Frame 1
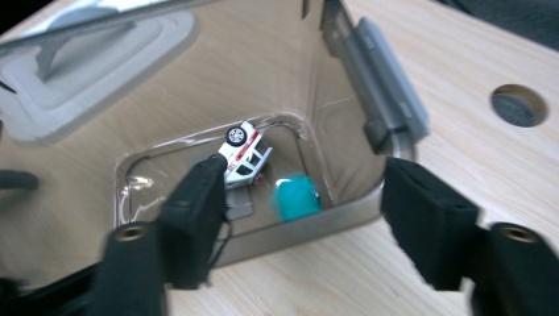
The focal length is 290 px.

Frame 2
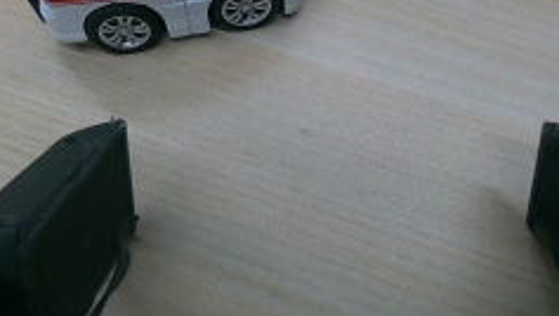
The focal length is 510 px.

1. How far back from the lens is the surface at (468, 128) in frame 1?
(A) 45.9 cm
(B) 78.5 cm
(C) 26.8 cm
(C)
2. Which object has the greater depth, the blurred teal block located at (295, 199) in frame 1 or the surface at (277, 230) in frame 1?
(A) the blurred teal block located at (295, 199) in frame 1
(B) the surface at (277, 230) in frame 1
(A)
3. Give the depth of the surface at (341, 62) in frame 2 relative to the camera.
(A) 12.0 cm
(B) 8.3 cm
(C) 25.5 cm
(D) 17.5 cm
(A)
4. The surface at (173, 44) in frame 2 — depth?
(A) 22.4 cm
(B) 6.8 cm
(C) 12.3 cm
(C)
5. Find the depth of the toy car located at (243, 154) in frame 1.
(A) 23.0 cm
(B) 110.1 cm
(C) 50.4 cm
(A)
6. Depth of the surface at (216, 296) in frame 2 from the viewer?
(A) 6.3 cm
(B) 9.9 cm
(B)
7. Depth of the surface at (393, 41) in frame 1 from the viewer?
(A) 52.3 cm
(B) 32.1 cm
(B)
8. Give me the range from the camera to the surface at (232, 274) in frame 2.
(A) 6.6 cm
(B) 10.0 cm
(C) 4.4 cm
(B)
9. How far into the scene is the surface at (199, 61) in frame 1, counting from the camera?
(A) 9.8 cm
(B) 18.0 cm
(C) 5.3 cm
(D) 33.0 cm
(D)
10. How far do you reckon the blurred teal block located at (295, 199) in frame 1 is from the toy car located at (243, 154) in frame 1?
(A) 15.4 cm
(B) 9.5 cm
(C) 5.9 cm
(C)
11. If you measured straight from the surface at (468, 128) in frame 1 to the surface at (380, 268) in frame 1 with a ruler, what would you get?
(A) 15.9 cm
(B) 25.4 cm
(A)
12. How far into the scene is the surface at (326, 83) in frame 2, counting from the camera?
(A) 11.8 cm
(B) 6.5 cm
(A)
